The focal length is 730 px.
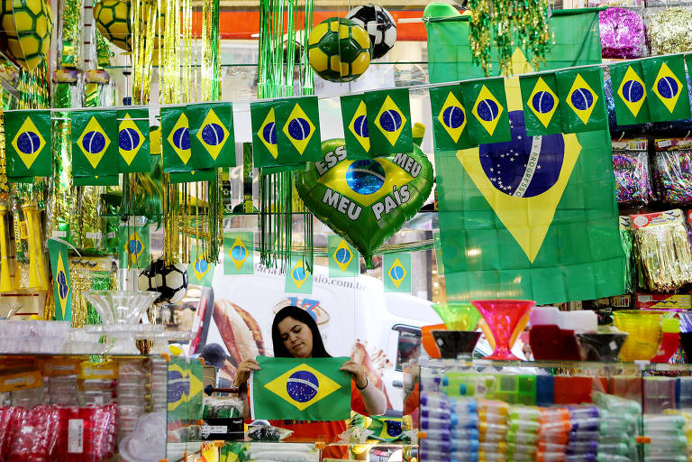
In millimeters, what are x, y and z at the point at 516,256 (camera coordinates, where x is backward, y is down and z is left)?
(-4586, 162, -1079)

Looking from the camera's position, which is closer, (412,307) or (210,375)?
(210,375)

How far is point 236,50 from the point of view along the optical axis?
6.02 meters

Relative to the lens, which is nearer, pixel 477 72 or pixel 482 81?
pixel 482 81

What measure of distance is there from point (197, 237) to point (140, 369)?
274 cm

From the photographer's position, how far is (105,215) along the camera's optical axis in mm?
4961

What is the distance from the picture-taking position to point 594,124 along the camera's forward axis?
3.39m

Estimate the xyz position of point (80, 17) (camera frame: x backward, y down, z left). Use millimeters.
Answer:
(-4465, -1311, 1632)

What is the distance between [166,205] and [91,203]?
1.70 feet

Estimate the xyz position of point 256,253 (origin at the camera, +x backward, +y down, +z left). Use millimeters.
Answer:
(-6699, 204, 827)

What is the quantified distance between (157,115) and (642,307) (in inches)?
128

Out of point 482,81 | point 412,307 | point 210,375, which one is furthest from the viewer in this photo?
point 412,307

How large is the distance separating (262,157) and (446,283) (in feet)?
5.47

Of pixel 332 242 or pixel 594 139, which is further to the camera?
pixel 332 242

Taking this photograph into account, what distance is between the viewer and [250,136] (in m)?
5.24

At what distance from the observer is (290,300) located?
742 centimetres

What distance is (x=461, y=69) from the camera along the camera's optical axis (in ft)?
15.6

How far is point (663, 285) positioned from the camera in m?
4.54

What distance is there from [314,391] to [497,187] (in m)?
1.91

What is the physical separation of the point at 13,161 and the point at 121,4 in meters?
1.22

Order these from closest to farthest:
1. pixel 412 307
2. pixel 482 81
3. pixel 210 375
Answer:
1. pixel 482 81
2. pixel 210 375
3. pixel 412 307

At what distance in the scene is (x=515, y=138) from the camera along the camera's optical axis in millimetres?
4688

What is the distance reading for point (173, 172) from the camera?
3.62 m
